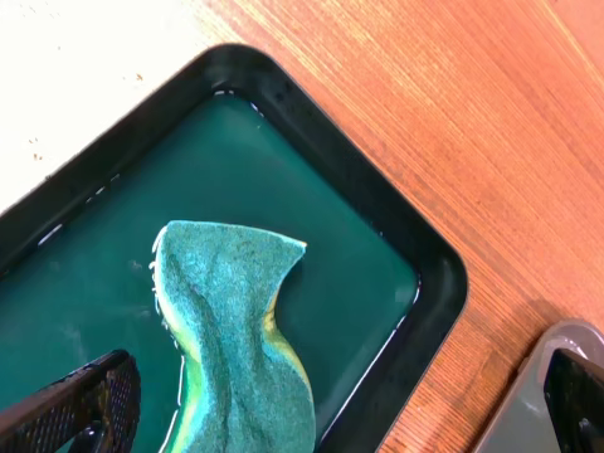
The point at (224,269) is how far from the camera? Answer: 190 millimeters.
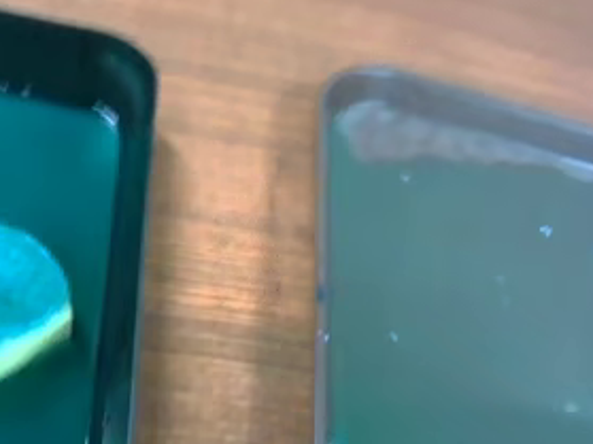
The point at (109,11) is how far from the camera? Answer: 369 millimeters.
